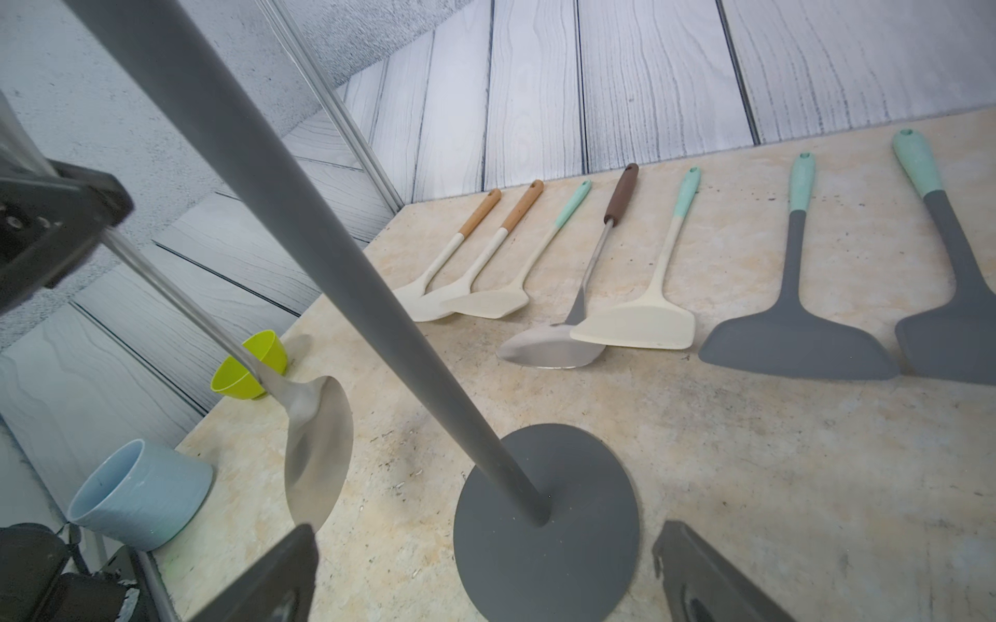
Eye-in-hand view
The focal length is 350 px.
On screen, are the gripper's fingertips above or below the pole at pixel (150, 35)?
In the photo, the gripper's fingertips are below the pole at pixel (150, 35).
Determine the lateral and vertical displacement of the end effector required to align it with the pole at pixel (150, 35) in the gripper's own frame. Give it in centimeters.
Go 7.8 cm to the left and 10.8 cm up.
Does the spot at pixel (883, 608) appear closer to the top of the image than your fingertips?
No.
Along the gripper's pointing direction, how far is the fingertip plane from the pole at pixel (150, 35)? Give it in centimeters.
I'd say 3.5 cm.
